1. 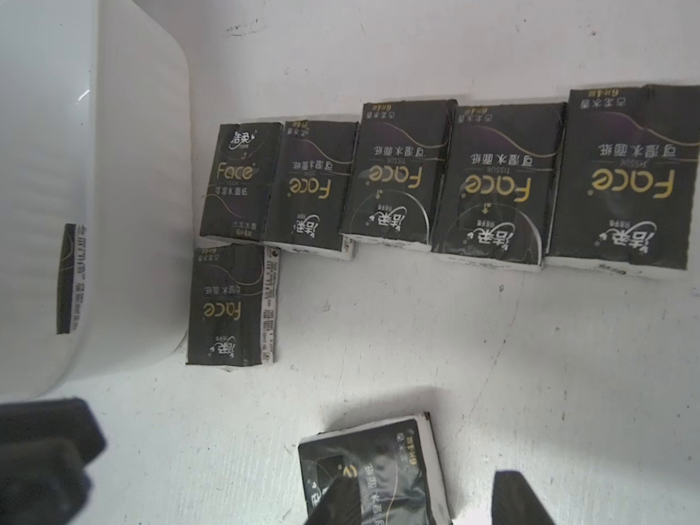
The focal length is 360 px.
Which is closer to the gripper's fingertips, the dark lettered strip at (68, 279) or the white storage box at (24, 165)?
The dark lettered strip.
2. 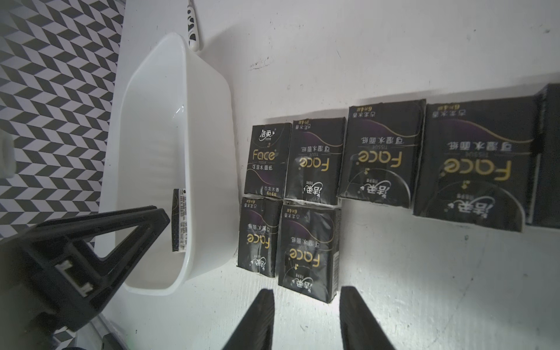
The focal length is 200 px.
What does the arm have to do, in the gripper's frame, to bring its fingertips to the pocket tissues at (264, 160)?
Left 26 millimetres, up 26 millimetres, forward 97 millimetres.
